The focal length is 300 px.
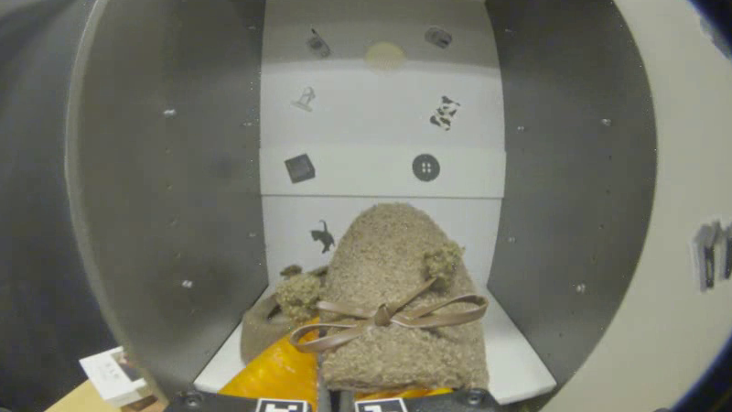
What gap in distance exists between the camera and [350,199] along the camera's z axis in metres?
0.408

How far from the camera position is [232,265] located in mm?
314

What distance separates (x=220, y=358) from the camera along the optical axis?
242mm

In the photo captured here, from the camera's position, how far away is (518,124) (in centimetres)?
35.0

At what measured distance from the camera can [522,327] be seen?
302 millimetres

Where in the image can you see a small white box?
[110, 376]

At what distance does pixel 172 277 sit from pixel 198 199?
9.0 centimetres

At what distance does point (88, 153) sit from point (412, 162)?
1.207ft

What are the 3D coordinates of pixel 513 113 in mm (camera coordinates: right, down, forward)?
(213, -147, 359)

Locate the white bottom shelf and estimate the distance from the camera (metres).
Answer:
(521,369), 0.227 metres

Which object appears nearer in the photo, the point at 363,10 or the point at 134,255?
the point at 134,255

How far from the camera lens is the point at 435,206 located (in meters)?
0.410

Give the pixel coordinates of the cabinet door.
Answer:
(684, 172)

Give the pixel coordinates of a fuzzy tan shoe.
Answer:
(396,290)

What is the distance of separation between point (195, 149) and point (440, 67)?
13.93 inches

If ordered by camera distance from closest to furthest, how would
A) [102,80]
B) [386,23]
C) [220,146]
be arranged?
[102,80] < [220,146] < [386,23]

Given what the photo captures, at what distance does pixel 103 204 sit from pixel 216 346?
0.219 metres

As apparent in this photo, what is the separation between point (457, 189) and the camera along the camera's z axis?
0.404 m

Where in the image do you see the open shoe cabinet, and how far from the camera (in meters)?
(163,172), 0.192 meters

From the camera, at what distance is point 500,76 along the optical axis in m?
0.376

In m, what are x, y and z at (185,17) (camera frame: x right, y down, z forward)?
(-0.158, -0.201, 0.175)

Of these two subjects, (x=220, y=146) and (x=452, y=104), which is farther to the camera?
(x=452, y=104)
